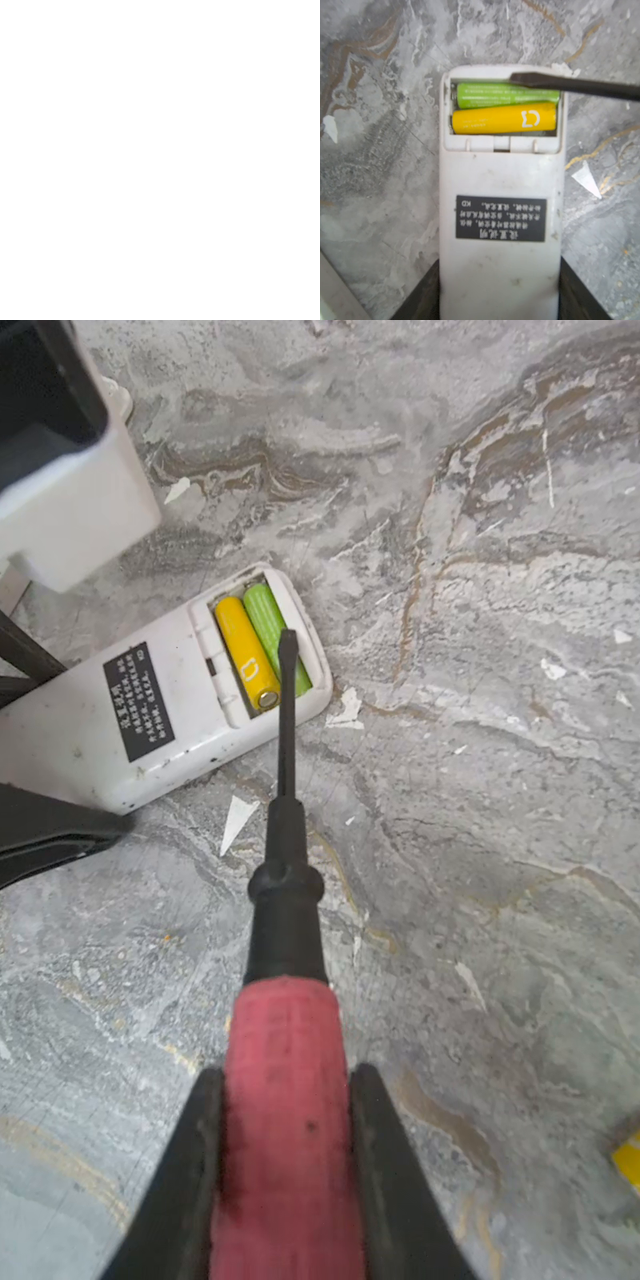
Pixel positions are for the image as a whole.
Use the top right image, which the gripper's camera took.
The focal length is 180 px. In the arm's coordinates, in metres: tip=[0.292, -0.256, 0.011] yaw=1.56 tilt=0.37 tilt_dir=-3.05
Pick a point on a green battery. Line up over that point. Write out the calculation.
Green battery: pixel (507, 95)
Where the gripper would land: (495, 269)
Error right in the picture ≈ 0.006 m
Error up in the picture ≈ 0.079 m
Picture right, in the arm's axes = (cos(yaw), sin(yaw)) = (cos(1.56), sin(1.56)) = (0.011, 1.000)
Picture up, in the arm's axes = (-sin(yaw), cos(yaw)) = (-1.000, 0.011)
Move = error right × picture right + error up × picture up = 0.006 × (0.011, 1.000) + 0.079 × (-1.000, 0.011) = (-0.079, 0.007) m
Goal = tip + move = (0.292, -0.256) + (-0.079, 0.007) = (0.213, -0.249) m
Distance to move = √((-0.079)² + 0.007²) = 0.079 m
Lined up to begin with (within 0.02 m)? 0.079 ≥ 0.02, so no
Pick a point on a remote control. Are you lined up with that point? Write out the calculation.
Remote control: pixel (500, 171)
Where the gripper would land: (495, 269)
Error right in the picture ≈ 0.002 m
Error up in the picture ≈ 0.050 m
Picture right, in the arm's axes = (cos(yaw), sin(yaw)) = (cos(1.56), sin(1.56)) = (0.011, 1.000)
Picture up, in the arm's axes = (-sin(yaw), cos(yaw)) = (-1.000, 0.011)
Move = error right × picture right + error up × picture up = 0.002 × (0.011, 1.000) + 0.050 × (-1.000, 0.011) = (-0.050, 0.003) m
Goal = tip + move = (0.292, -0.256) + (-0.050, 0.003) = (0.242, -0.253) m
Distance to move = √((-0.050)² + 0.003²) = 0.050 m
Lined up (within 0.02 m)? 0.050 ≥ 0.02, so no
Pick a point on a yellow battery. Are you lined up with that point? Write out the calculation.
Yellow battery: pixel (504, 119)
Where the gripper would land: (495, 269)
Error right in the picture ≈ 0.004 m
Error up in the picture ≈ 0.070 m
Picture right, in the arm's axes = (cos(yaw), sin(yaw)) = (cos(1.56), sin(1.56)) = (0.011, 1.000)
Picture up, in the arm's axes = (-sin(yaw), cos(yaw)) = (-1.000, 0.011)
Move = error right × picture right + error up × picture up = 0.004 × (0.011, 1.000) + 0.070 × (-1.000, 0.011) = (-0.070, 0.005) m
Goal = tip + move = (0.292, -0.256) + (-0.070, 0.005) = (0.222, -0.251) m
Distance to move = √((-0.070)² + 0.005²) = 0.070 m
Lined up (within 0.02 m)? 0.070 ≥ 0.02, so no
